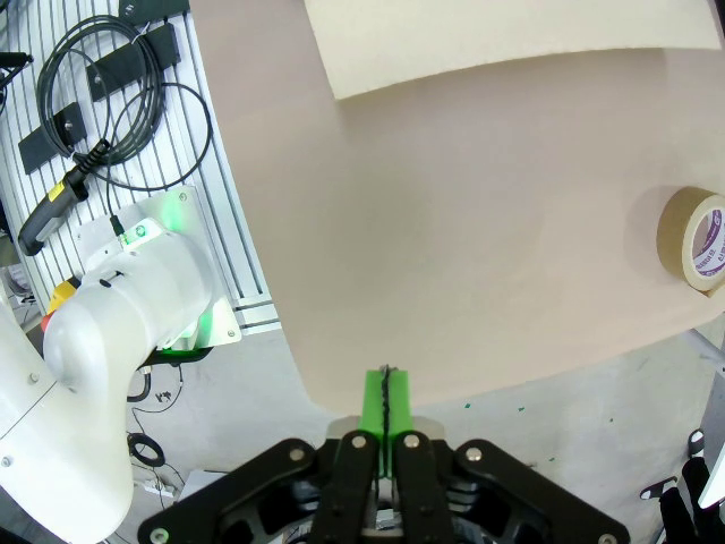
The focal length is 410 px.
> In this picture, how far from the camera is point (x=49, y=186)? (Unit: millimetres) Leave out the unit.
506
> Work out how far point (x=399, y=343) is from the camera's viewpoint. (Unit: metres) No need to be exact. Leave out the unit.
0.42
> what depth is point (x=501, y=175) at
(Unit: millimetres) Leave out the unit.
357
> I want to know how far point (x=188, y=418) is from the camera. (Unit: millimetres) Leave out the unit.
1645
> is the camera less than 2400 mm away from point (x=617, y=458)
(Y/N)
Y.
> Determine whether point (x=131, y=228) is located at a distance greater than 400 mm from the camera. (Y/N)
Y.
